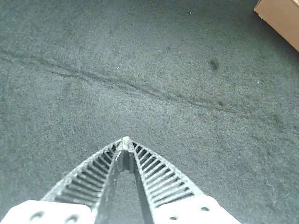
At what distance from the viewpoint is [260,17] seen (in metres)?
0.245

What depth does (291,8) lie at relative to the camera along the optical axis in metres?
0.212

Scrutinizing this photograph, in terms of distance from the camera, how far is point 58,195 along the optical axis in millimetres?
83

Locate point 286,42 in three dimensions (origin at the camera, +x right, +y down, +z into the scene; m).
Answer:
(0.157, -0.076, 0.236)

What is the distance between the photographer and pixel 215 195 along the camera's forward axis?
6.48 inches

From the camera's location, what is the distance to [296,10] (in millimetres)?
210

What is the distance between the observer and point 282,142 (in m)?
0.192

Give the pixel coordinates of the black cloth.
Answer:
(187, 70)

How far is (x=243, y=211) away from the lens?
0.534 feet

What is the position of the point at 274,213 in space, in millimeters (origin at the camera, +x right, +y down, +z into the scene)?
(101, 82, 166)

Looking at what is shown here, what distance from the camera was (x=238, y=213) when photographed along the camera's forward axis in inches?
6.33
